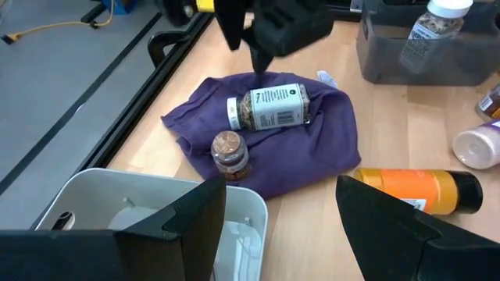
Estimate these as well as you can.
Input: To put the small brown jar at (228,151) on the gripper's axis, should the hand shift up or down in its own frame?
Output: Down.
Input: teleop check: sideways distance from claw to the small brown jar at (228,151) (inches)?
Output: 1.4 inches left.
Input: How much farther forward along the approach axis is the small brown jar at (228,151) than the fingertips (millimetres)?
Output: Around 159 millimetres.
